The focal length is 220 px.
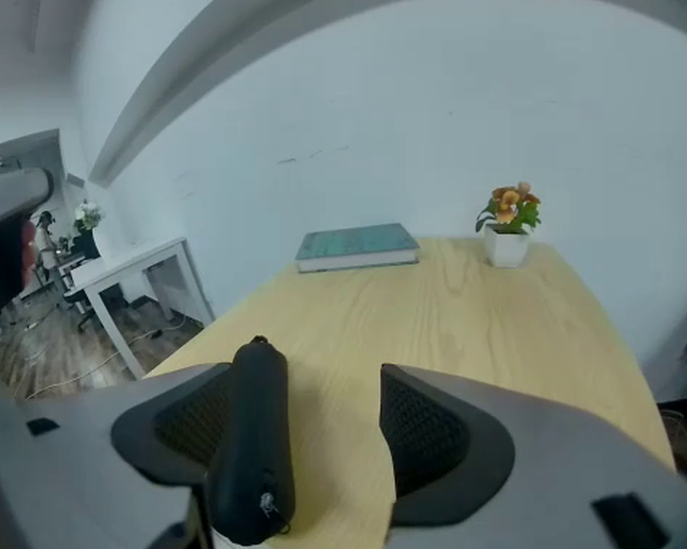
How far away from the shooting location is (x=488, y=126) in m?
0.399

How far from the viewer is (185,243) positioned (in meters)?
1.041

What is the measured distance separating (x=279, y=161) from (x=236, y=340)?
0.563 meters

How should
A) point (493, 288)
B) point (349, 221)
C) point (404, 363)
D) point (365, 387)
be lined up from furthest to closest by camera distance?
point (349, 221) → point (493, 288) → point (404, 363) → point (365, 387)

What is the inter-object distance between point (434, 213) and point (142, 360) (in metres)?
2.010

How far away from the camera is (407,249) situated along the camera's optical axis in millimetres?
432

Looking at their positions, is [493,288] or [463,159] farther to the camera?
[463,159]

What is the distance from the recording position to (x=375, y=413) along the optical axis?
0.629 ft

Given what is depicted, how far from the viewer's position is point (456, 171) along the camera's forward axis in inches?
18.63

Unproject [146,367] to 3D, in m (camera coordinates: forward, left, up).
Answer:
(1.120, 1.363, -0.710)

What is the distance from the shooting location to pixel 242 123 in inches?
23.08

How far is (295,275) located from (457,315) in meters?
0.308

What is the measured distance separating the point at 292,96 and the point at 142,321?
7.851 ft

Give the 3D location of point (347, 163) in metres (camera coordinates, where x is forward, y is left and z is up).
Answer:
(0.552, -0.019, 0.298)

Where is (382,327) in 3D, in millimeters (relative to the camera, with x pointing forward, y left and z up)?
(298, -54, -71)

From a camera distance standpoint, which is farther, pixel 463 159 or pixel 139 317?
pixel 139 317

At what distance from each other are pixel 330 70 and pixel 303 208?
1.345 feet

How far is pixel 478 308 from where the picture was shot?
306 millimetres

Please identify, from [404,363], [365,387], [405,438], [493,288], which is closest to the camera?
[405,438]

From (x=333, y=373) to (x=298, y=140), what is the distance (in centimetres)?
60.8

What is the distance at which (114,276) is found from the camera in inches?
26.86

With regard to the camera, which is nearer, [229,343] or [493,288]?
[229,343]

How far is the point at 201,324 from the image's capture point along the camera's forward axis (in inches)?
58.78
